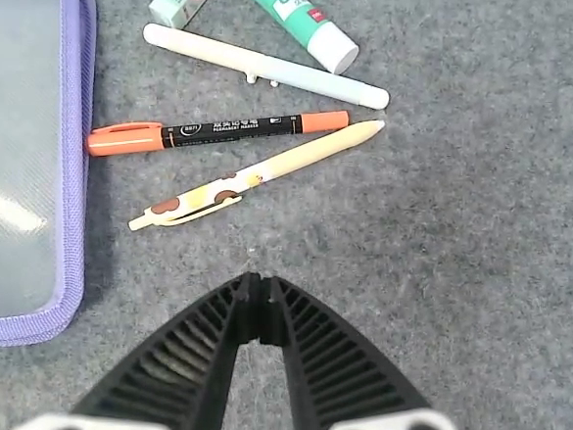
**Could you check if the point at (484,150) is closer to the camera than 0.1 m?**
no

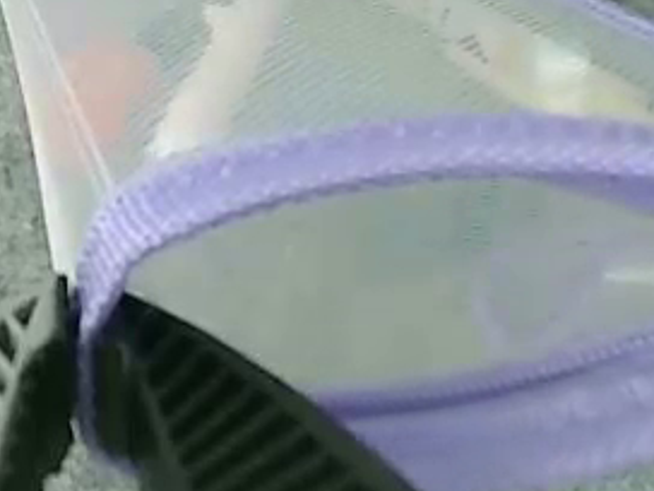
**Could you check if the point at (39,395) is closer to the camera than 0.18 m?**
yes

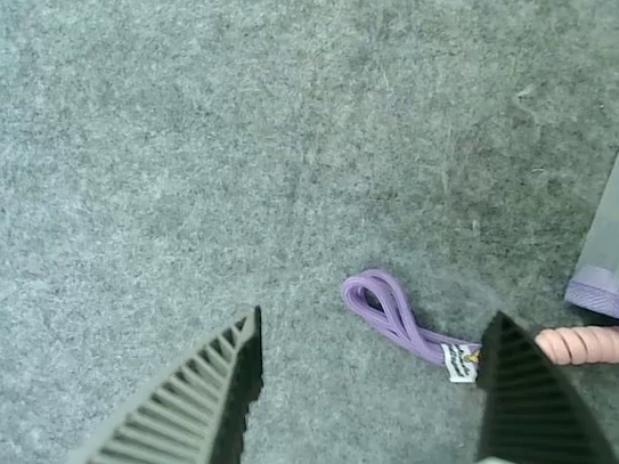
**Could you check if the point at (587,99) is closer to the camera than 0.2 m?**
no

